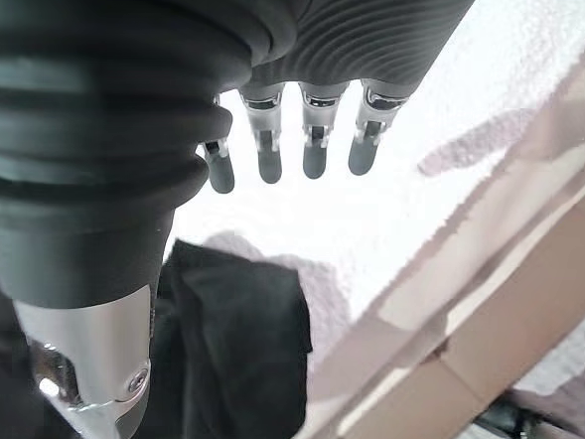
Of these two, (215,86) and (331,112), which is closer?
(215,86)

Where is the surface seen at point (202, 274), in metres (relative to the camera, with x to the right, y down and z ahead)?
(-0.070, 0.043, 0.241)

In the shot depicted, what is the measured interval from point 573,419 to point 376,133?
60.1 centimetres

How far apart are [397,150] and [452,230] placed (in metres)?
0.079

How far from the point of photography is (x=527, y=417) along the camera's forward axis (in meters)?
0.458

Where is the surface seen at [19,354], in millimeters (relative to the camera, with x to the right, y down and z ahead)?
(-190, 94, 210)

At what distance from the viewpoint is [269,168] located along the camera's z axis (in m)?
0.167

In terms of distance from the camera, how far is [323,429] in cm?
32.9

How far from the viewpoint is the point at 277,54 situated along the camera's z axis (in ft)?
0.262

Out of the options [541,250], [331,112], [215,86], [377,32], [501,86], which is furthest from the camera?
[541,250]

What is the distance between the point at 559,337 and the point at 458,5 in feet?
1.293

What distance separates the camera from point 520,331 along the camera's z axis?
1.125ft

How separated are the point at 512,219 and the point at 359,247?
153 millimetres

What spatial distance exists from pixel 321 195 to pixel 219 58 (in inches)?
8.28

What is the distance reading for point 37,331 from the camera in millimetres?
51

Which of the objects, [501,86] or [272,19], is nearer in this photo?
[272,19]

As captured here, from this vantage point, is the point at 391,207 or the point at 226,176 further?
the point at 391,207

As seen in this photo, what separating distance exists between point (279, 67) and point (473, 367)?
0.379 meters

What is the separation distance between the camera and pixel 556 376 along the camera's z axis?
48.9 centimetres

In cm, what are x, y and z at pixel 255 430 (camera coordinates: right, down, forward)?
(-2.6, 14.7, 21.4)

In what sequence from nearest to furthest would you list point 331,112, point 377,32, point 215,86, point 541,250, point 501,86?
point 215,86, point 377,32, point 331,112, point 501,86, point 541,250

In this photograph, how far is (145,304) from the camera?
0.198 ft

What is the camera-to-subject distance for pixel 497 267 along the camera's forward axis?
0.340 metres
